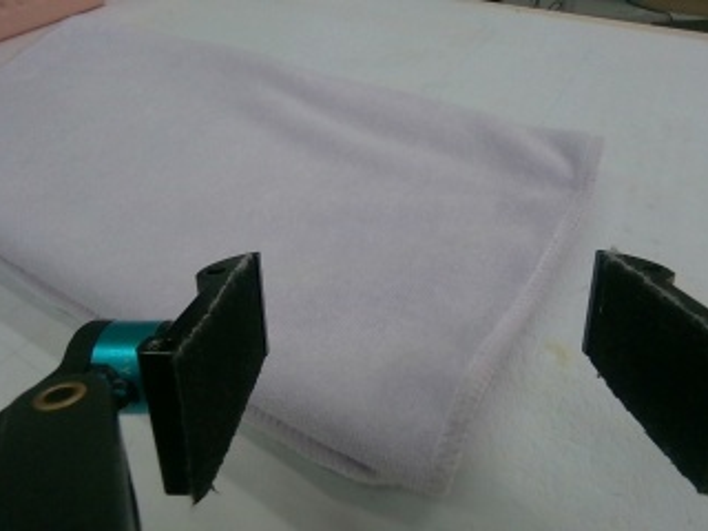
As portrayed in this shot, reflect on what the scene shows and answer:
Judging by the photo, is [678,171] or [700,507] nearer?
[700,507]

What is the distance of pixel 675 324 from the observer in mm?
73

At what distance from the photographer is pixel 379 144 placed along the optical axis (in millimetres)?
256

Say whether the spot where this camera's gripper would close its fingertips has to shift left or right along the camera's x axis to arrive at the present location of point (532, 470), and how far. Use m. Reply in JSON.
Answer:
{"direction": "right", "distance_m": 0.036}

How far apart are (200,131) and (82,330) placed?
0.219m

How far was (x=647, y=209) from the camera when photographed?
0.207m

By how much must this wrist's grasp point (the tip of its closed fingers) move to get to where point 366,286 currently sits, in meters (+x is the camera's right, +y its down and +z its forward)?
(-0.009, 0.000, 0.074)

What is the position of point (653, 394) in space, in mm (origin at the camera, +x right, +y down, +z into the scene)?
(50, 22, 78)

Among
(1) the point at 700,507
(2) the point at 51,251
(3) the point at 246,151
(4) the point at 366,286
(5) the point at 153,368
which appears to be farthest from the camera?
(3) the point at 246,151

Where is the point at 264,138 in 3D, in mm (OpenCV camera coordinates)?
(-49, -70, 268)

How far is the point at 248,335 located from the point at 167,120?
0.238 m

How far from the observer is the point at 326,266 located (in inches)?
7.68

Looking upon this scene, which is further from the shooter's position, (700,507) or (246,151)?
(246,151)

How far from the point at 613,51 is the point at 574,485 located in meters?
0.306

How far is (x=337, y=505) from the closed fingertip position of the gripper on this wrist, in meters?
0.063

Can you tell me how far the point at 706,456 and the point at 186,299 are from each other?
167mm

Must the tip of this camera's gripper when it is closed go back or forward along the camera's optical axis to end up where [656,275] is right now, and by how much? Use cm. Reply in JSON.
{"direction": "back", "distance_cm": 3.0}

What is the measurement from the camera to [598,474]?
130 millimetres

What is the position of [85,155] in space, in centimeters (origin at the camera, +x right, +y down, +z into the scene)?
(-14.7, -6.0, 26.8)

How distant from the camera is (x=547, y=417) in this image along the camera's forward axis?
14.3 centimetres

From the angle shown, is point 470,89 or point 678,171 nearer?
point 678,171

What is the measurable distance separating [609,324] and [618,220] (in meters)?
0.134

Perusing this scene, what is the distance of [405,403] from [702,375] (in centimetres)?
9.3

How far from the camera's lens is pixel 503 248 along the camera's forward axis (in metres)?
0.195

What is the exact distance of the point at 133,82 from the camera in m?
0.330

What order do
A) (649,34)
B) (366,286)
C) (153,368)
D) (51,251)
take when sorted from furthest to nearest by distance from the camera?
1. (649,34)
2. (51,251)
3. (366,286)
4. (153,368)

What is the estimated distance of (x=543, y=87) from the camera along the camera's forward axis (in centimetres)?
28.9
